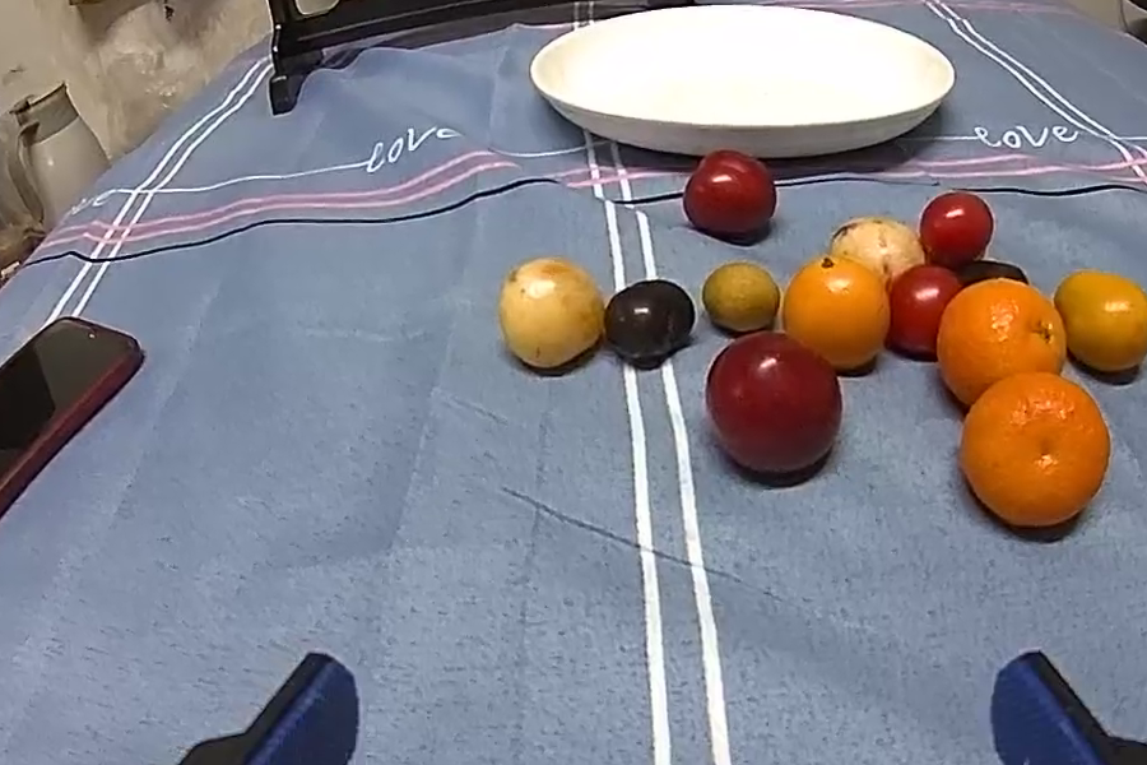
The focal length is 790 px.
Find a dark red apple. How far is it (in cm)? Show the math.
Pixel: (774, 399)
Edge pixels: (773, 333), (773, 474)
Span in pixels = 474 − 333 = 141 px
True span ≈ 4.0 cm
Depth = focal length × true span / span in pixels = 790 × 4.0 / 141 = 22.4 cm
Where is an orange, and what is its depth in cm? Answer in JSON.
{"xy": [1036, 439], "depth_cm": 19.8}
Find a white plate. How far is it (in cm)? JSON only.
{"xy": [774, 82], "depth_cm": 46.7}
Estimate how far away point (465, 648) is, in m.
0.190
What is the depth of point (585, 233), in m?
0.334
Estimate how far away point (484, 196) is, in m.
0.361
